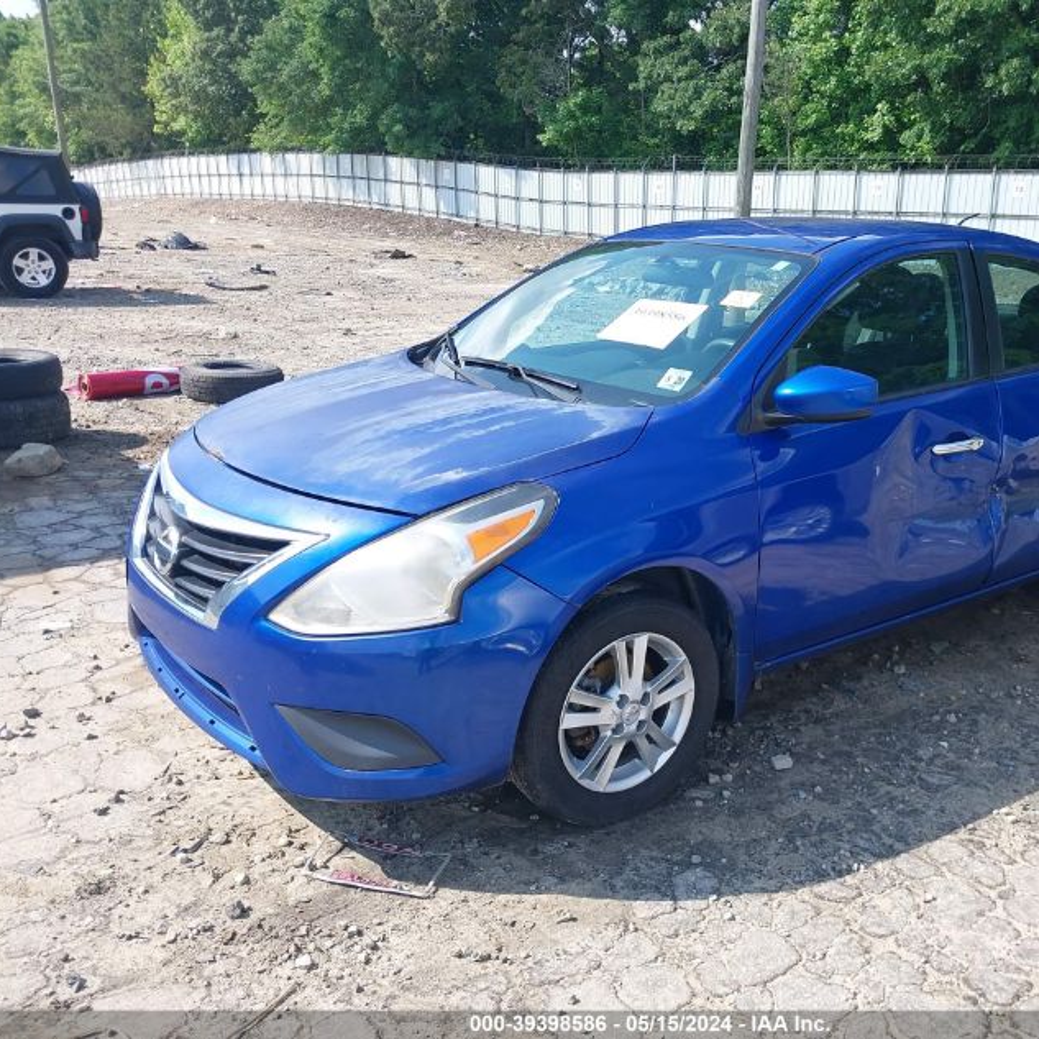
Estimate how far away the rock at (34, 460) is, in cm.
678.1
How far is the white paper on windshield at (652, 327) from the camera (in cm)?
401.8
